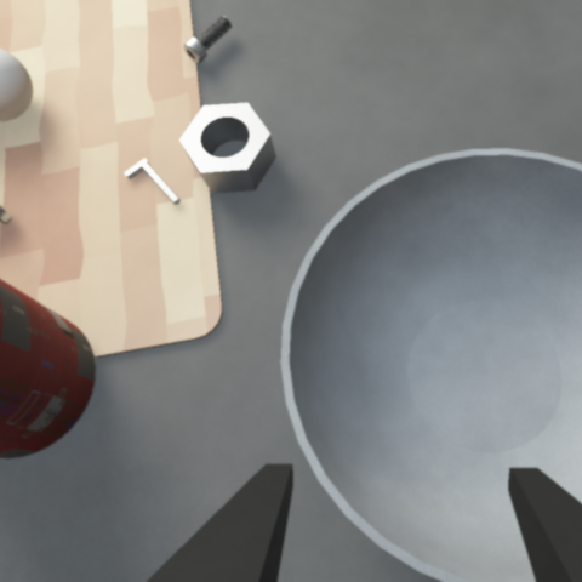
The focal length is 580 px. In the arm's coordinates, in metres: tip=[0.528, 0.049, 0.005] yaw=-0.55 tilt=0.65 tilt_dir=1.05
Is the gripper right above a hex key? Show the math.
Hex key: pixel (154, 178)
Where the gripper would land if lowered vertically: (393, 484)
Offset right in the image ~ -0.122 m
Offset up in the image ~ 0.147 m
Image right, in the arm's axes = (cos(yaw), sin(yaw)) = (cos(-0.55), sin(-0.55)) = (0.853, -0.523)
Image up, in the arm's axes = (-sin(yaw), cos(yaw)) = (0.523, 0.853)
Move = offset right * image right + offset up * image up = -0.122 * (0.853, -0.523) + 0.147 * (0.523, 0.853) = (-0.027, 0.189) m
Goal = tip + move = (0.528, 0.049) + (-0.027, 0.189) = (0.501, 0.238) m
Distance to move = sqrt((-0.027)**2 + 0.189**2) = 0.191 m
Lined up (within 0.02 m)? 0.191 >= 0.02, so no
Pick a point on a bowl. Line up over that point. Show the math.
Bowl: pixel (511, 360)
Where the gripper would land if lowered vertically: (393, 484)
Offset right in the image ~ 0.052 m
Offset up in the image ~ 0.054 m
Image right, in the arm's axes = (cos(yaw), sin(yaw)) = (cos(-0.55), sin(-0.55)) = (0.853, -0.523)
Image up, in the arm's axes = (-sin(yaw), cos(yaw)) = (0.523, 0.853)
Move = offset right * image right + offset up * image up = 0.052 * (0.853, -0.523) + 0.054 * (0.523, 0.853) = (0.073, 0.019) m
Goal = tip + move = (0.528, 0.049) + (0.073, 0.019) = (0.601, 0.068) m
Distance to move = sqrt(0.073**2 + 0.019**2) = 0.075 m
Already lined up (within 0.02 m)? 0.075 >= 0.02, so no
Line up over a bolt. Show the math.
Bolt: pixel (206, 40)
Where the gripper would land if lowered vertically: (393, 484)
Offset right in the image ~ -0.103 m
Offset up in the image ~ 0.233 m
Image right, in the arm's axes = (cos(yaw), sin(yaw)) = (cos(-0.55), sin(-0.55)) = (0.853, -0.523)
Image up, in the arm's axes = (-sin(yaw), cos(yaw)) = (0.523, 0.853)
Move = offset right * image right + offset up * image up = -0.103 * (0.853, -0.523) + 0.233 * (0.523, 0.853) = (0.034, 0.253) m
Goal = tip + move = (0.528, 0.049) + (0.034, 0.253) = (0.562, 0.302) m
Distance to move = sqrt(0.034**2 + 0.253**2) = 0.255 m
Already lined up (within 0.02 m)? 0.255 >= 0.02, so no
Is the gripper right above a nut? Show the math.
Nut: pixel (221, 132)
Where the gripper would land if lowered vertically: (393, 484)
Offset right in the image ~ -0.088 m
Offset up in the image ~ 0.171 m
Image right, in the arm's axes = (cos(yaw), sin(yaw)) = (cos(-0.55), sin(-0.55)) = (0.853, -0.523)
Image up, in the arm's axes = (-sin(yaw), cos(yaw)) = (0.523, 0.853)
Move = offset right * image right + offset up * image up = -0.088 * (0.853, -0.523) + 0.171 * (0.523, 0.853) = (0.014, 0.192) m
Goal = tip + move = (0.528, 0.049) + (0.014, 0.192) = (0.542, 0.241) m
Distance to move = sqrt(0.014**2 + 0.192**2) = 0.193 m
Lined up (within 0.02 m)? 0.193 >= 0.02, so no
